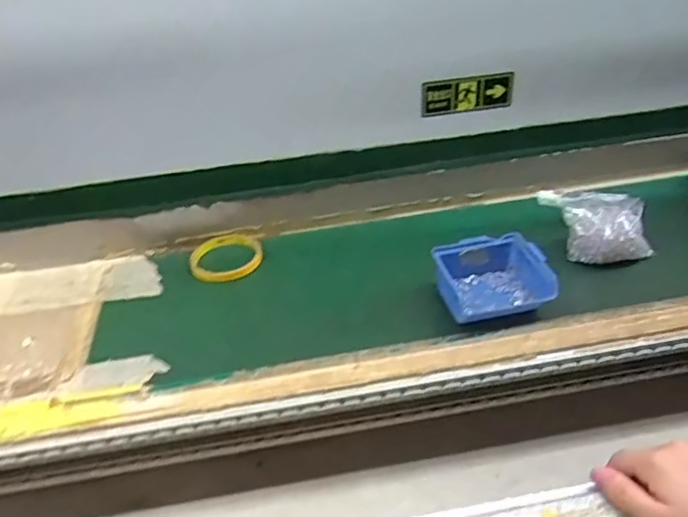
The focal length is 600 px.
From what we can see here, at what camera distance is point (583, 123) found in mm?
1852

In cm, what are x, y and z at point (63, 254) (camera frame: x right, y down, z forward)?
(-34.3, -0.6, 72.8)

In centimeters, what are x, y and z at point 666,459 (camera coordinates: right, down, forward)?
(22.8, 14.2, 42.2)

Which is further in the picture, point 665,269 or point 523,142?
point 523,142

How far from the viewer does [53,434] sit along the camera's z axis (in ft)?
1.724

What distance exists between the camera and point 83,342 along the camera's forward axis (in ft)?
2.026

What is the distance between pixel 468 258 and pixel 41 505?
19.80 inches

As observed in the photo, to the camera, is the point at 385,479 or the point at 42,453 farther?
the point at 385,479

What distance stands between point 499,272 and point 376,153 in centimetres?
130.4

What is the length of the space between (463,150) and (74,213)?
136.2cm

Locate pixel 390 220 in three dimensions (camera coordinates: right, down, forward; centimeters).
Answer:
(5.8, -4.8, 74.3)

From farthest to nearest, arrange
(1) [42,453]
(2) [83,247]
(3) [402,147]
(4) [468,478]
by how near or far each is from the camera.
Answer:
(3) [402,147], (2) [83,247], (4) [468,478], (1) [42,453]

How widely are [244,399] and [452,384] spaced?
191 mm

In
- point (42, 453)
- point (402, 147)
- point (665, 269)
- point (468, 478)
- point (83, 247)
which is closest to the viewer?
point (42, 453)

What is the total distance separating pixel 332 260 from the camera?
2.307ft

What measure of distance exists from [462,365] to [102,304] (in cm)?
39.6

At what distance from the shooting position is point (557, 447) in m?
0.605

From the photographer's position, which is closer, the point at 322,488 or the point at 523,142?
the point at 322,488

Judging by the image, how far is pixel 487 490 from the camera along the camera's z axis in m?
0.578

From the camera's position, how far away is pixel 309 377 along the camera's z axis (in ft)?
1.823

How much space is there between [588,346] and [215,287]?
1.303 ft

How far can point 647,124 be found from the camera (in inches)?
73.48

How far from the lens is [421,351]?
1.859 feet
